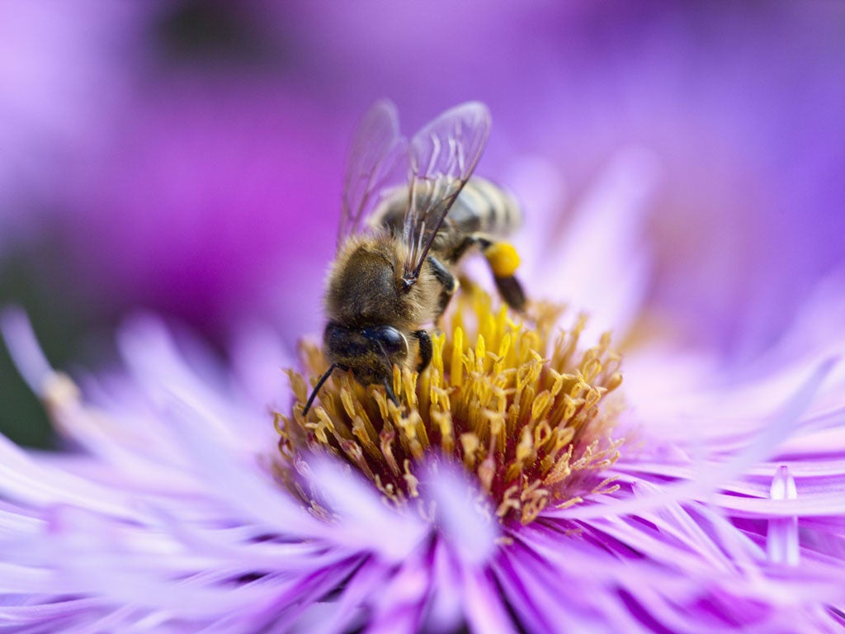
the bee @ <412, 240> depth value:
3 inches.
